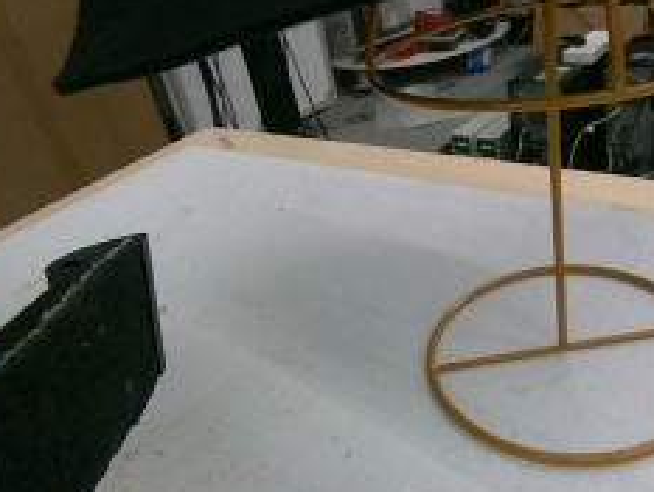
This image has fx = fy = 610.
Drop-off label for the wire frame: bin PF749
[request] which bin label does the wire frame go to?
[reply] Bin PF749
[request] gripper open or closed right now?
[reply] Looks open
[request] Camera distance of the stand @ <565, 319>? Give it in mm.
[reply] 326
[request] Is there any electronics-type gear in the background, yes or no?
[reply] Yes, there's equipment with cables behind the work surface.
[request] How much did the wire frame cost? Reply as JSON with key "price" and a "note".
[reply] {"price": null, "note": "can't tell the price from a photo"}
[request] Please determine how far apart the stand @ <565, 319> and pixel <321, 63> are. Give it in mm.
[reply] 2832
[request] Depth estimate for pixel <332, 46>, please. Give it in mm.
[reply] 3256
